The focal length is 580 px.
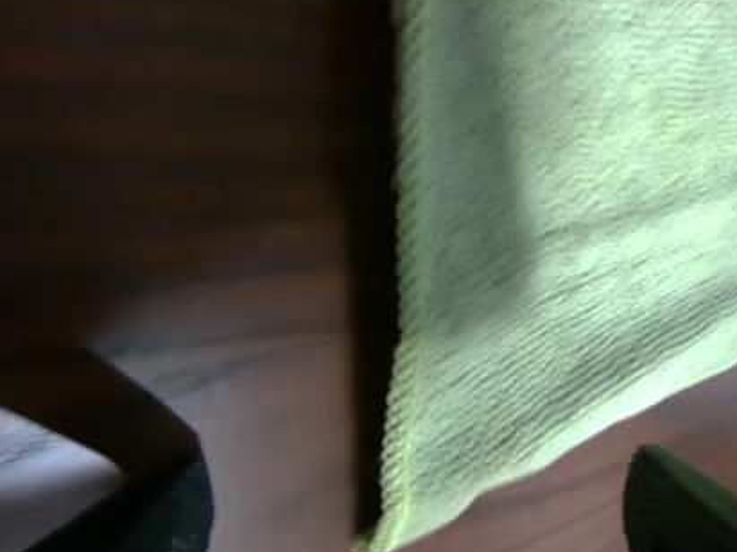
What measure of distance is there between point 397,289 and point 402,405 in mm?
22

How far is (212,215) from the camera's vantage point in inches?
3.27

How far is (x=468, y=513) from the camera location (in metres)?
0.15

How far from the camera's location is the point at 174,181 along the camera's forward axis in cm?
7.9

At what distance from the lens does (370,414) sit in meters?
0.11

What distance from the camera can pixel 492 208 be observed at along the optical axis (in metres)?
0.11

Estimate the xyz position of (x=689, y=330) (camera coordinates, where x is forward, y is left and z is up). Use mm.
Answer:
(159, -91, -16)

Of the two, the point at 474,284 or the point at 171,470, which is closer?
the point at 171,470

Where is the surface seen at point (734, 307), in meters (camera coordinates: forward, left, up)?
(0.171, -0.113, -0.010)

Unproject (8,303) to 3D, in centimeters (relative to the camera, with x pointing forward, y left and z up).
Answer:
(7.4, 4.4, -0.3)

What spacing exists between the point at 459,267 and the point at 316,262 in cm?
2.8

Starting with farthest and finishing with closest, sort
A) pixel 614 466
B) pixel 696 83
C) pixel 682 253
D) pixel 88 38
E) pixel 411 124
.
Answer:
pixel 614 466 > pixel 682 253 > pixel 696 83 > pixel 411 124 > pixel 88 38

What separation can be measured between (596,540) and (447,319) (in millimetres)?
136

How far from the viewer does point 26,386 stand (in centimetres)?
7.9

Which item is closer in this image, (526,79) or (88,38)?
(88,38)

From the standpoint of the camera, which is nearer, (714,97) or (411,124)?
(411,124)

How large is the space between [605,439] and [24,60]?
6.61 inches

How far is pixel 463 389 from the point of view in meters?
0.12

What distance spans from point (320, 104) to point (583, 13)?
0.175ft

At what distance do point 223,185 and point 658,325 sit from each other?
12.4 cm

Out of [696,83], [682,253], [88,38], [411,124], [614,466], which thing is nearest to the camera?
[88,38]

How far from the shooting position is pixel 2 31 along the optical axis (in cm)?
6.4

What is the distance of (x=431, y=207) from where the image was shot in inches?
3.91
